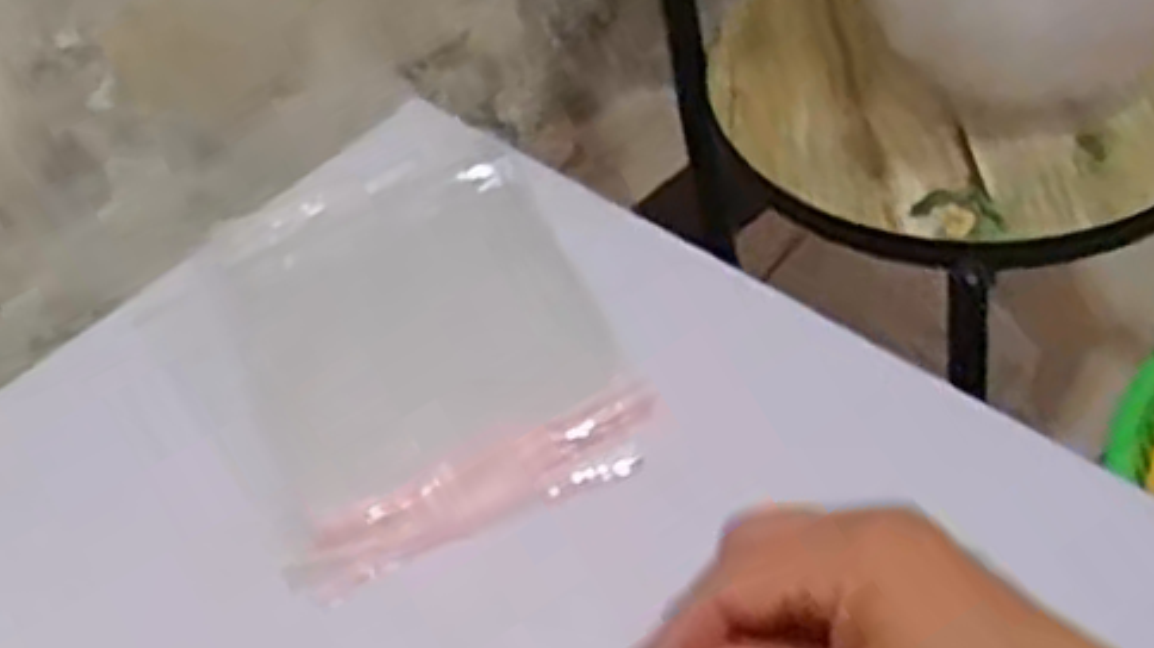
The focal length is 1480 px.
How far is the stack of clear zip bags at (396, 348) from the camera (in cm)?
77.5
